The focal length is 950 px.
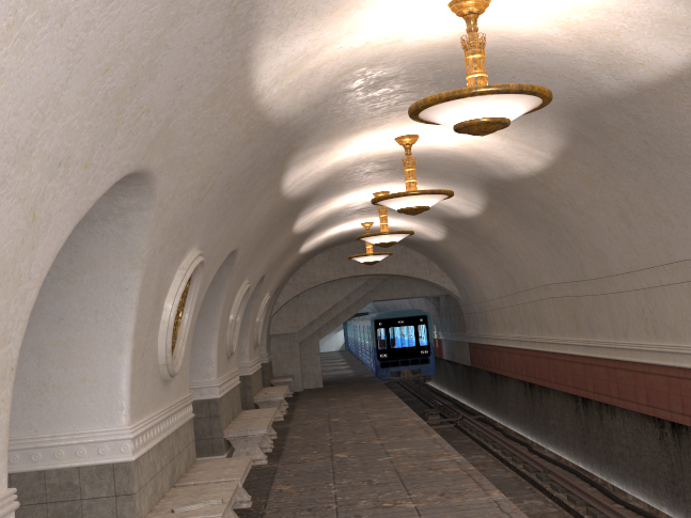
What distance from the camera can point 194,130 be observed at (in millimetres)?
6112

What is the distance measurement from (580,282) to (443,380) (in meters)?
19.9

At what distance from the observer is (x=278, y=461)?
1317 centimetres

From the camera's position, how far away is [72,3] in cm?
340

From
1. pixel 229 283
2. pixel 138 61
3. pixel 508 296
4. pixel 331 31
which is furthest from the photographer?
pixel 508 296

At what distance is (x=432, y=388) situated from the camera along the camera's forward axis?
36847 mm

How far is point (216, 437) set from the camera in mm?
12967

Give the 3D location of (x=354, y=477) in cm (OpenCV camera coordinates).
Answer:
(10, 260, 1120)

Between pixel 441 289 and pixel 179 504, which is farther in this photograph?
pixel 441 289

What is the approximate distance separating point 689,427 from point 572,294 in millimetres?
4068

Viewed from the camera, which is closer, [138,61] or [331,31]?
[138,61]

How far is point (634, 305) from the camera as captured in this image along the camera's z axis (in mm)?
12096

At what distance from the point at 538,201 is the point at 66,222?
9.48 m

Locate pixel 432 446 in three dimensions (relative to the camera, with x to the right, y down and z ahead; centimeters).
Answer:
(121, 263, 1319)

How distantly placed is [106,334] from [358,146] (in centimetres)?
516

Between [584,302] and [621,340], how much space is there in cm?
145

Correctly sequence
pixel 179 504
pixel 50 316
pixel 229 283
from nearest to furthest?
pixel 50 316 < pixel 179 504 < pixel 229 283

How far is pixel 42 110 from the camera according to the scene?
12.2ft

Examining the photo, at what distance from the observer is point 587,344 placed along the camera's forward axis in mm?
14514

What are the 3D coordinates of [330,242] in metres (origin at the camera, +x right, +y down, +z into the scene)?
(-0.37, -0.40, 23.93)

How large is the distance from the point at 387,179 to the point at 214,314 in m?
3.71

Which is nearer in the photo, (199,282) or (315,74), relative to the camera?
(315,74)

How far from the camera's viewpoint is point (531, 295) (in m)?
17.6
